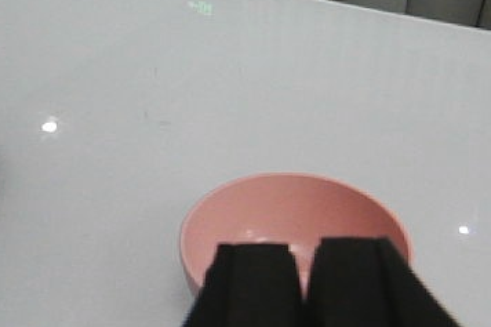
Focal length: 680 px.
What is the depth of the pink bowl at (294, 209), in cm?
41.1
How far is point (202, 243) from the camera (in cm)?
40.1
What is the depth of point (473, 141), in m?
0.63
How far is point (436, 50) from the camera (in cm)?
80.3
